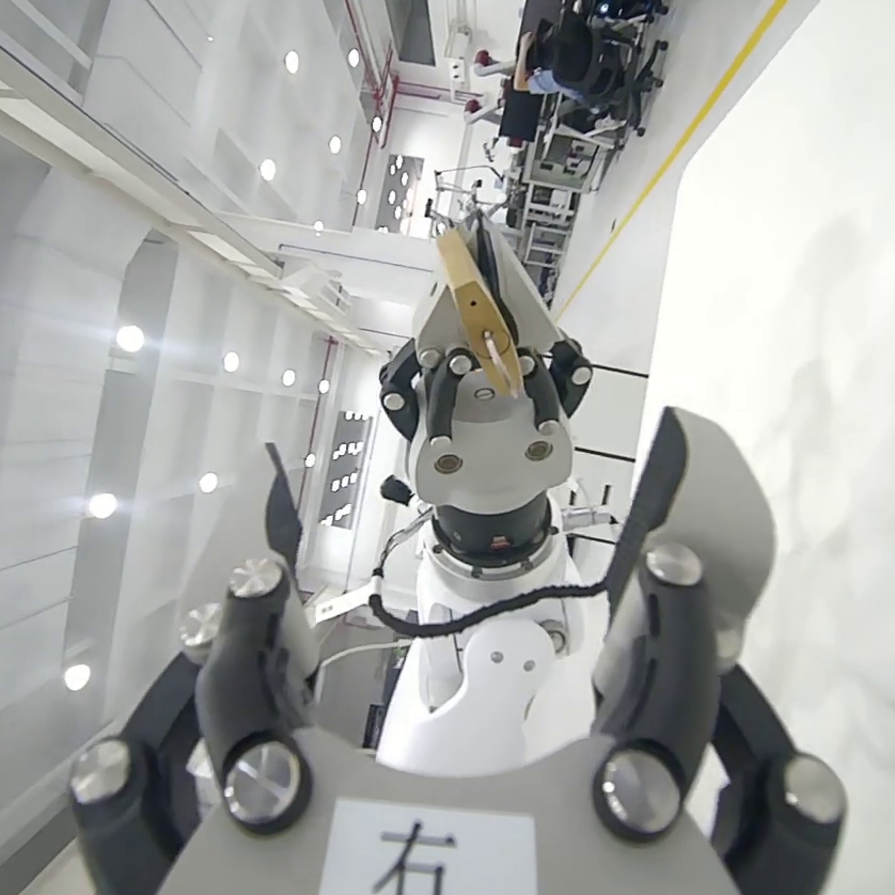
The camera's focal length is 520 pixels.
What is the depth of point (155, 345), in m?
4.906
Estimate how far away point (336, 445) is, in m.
8.046
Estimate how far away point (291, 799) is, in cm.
6.3
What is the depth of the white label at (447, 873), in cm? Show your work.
Actual size ≈ 2.4 cm
Endpoints: (325, 862), (536, 881)
Size in pixels = √((536 − 325)² + (881 − 862)²) = 212 px
Depth = focal length × actual size ÷ size in pixels = 520 × 2.4 ÷ 212 = 5.9 cm
